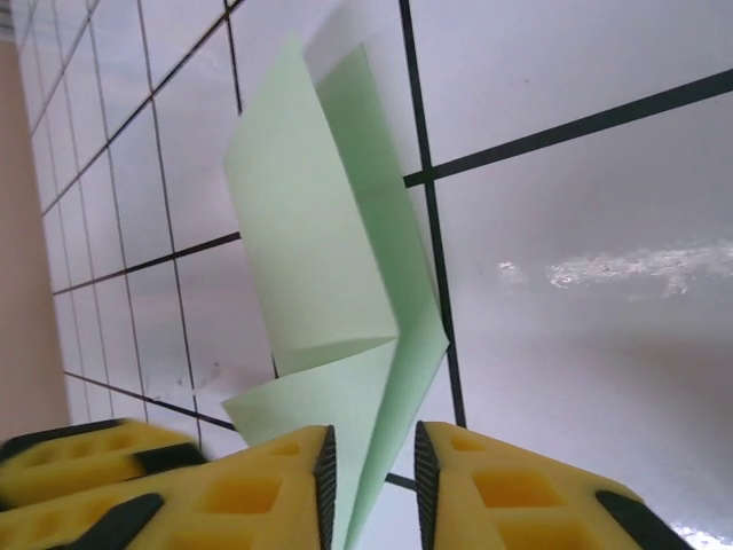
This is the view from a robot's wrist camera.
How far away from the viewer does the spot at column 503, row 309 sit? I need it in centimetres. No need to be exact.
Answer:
12 cm
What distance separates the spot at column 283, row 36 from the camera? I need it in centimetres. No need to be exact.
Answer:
18 cm
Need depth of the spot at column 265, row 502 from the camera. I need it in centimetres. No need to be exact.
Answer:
7 cm
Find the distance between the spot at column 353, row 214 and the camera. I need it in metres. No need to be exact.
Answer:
0.15 m
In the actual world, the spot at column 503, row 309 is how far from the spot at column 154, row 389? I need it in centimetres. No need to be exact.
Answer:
30 cm
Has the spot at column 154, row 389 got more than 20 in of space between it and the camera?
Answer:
No
